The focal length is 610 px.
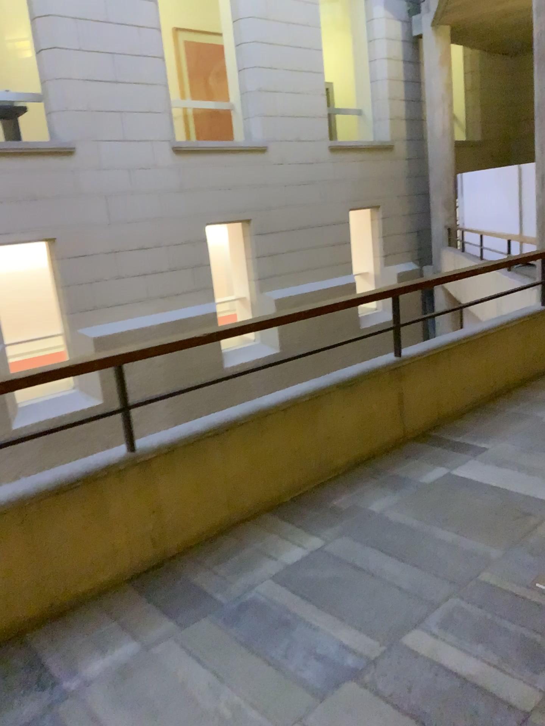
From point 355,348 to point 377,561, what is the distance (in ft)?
5.12

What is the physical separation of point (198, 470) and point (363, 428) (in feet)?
3.77

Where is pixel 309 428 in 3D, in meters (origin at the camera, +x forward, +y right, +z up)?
(3.21, 0.20, -0.39)

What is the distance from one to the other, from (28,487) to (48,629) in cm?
53

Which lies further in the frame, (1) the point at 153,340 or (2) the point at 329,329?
(2) the point at 329,329

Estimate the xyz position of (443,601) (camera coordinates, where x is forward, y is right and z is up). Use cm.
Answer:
(216, 61, -88)

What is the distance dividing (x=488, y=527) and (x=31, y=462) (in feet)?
6.29

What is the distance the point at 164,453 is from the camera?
2.64 m

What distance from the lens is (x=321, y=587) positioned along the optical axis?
2.31 m

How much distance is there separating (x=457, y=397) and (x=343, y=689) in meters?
2.62

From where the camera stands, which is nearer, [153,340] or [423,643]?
[423,643]

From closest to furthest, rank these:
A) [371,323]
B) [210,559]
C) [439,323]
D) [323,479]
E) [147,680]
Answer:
[147,680] → [210,559] → [323,479] → [371,323] → [439,323]

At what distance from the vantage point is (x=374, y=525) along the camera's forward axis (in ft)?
8.96

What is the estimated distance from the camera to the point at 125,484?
98.8 inches

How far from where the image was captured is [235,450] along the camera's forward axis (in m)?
2.89

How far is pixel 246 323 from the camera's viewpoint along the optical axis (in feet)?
9.63

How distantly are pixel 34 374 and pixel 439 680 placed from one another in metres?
1.74

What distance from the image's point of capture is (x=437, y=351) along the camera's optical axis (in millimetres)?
3957

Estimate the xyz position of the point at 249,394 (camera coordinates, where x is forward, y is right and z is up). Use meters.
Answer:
(3.19, -0.11, -0.21)

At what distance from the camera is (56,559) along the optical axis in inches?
92.1

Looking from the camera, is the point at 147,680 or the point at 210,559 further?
the point at 210,559

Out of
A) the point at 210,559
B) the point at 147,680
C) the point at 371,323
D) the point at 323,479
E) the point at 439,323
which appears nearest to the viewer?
the point at 147,680

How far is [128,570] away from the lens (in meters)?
2.54
